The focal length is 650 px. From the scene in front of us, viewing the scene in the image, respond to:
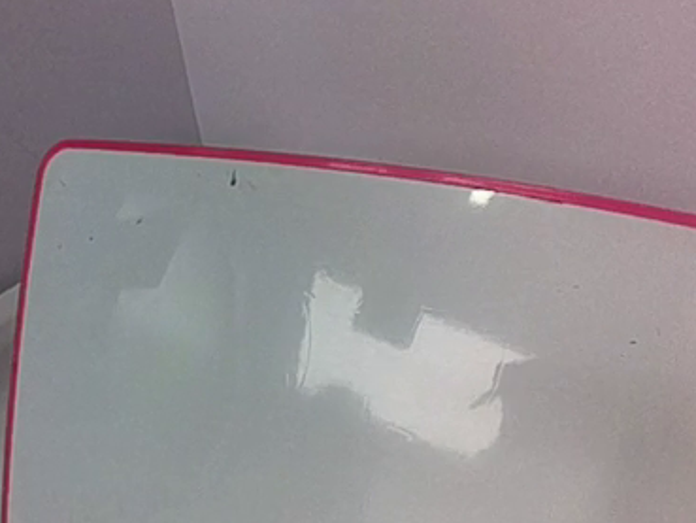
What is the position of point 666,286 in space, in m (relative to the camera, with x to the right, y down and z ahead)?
(0.129, 0.008, 0.242)

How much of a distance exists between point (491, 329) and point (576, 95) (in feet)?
1.103

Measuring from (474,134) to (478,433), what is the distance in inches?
15.95

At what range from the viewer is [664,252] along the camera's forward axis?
24.5 centimetres

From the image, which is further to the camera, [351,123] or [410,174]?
[351,123]

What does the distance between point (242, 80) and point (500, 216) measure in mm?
593

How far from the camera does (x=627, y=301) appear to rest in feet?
0.808

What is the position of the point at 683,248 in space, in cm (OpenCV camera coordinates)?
(13.7, -0.7, 24.3)

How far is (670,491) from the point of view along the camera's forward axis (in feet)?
0.754

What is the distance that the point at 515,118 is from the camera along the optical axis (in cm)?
57.6

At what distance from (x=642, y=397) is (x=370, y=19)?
48.9 centimetres

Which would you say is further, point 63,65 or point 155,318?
point 63,65

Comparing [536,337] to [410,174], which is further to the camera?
[410,174]

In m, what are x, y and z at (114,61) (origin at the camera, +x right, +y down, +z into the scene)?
(-0.287, -0.258, 0.760)

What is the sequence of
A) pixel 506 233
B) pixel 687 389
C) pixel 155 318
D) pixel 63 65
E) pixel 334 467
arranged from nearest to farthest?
1. pixel 687 389
2. pixel 506 233
3. pixel 334 467
4. pixel 155 318
5. pixel 63 65

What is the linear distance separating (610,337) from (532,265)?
0.043 meters

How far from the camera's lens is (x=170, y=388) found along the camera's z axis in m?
0.327

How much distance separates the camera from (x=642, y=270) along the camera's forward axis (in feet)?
0.809

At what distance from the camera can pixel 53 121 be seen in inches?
28.31

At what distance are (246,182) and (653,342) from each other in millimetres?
199

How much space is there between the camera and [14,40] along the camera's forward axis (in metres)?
0.643

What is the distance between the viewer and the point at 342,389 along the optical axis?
0.293 m

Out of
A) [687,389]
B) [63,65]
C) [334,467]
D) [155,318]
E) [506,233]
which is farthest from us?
[63,65]
